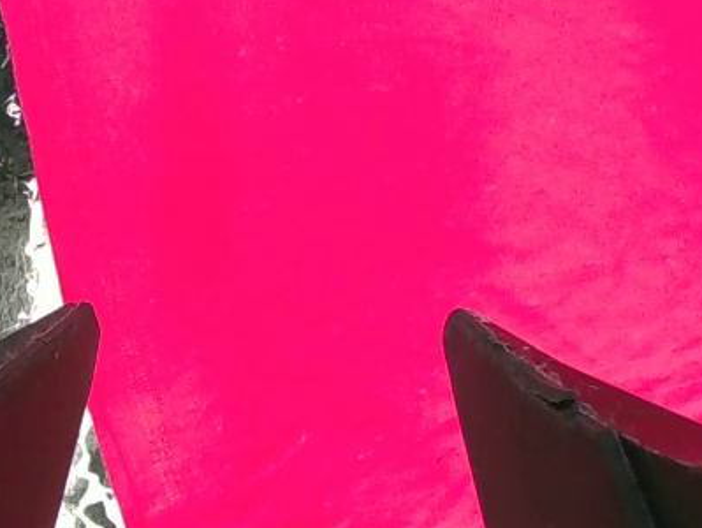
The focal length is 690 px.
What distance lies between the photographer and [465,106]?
1.097ft

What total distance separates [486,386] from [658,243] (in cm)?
27.0

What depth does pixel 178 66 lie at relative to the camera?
0.988 feet

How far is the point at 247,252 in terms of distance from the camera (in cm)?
31.5

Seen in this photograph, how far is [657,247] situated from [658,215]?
0.053 feet

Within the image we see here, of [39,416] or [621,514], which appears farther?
[39,416]

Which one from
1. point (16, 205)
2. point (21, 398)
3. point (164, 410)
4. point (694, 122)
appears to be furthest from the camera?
point (694, 122)

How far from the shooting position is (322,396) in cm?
32.8

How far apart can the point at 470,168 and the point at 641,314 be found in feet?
0.384

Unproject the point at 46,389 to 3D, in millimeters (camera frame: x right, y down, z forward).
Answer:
(-53, 22, 115)

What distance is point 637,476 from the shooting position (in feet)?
0.252

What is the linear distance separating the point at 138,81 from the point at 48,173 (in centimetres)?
5.7

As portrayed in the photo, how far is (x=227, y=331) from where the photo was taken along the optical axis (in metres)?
0.316

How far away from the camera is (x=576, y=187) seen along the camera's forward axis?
1.152ft

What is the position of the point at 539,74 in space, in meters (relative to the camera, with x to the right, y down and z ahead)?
(0.091, -0.093, 0.342)

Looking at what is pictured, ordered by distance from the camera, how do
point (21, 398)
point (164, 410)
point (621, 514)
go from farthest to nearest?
point (164, 410)
point (21, 398)
point (621, 514)

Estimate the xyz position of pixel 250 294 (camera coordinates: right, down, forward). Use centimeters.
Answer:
(-4.7, 1.4, 31.7)

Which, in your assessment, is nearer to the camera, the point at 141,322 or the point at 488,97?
the point at 141,322

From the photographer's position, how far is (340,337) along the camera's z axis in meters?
0.329

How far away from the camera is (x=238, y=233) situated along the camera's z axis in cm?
31.4

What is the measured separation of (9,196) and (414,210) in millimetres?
186

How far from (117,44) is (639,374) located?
30.2cm
